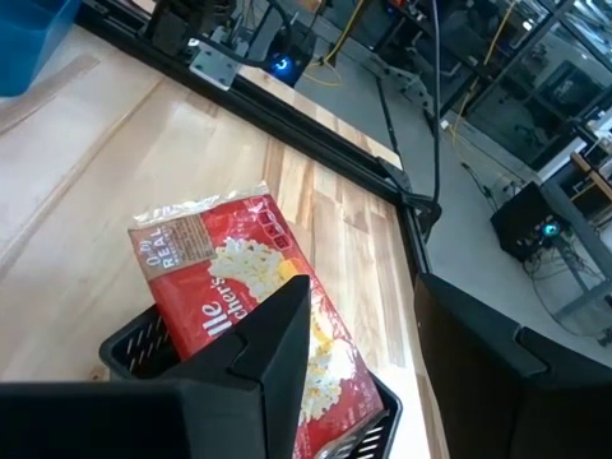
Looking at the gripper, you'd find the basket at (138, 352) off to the left in this shot.
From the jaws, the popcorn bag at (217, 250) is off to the left as seen in the photo.
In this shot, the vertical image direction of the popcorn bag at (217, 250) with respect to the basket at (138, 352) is up.
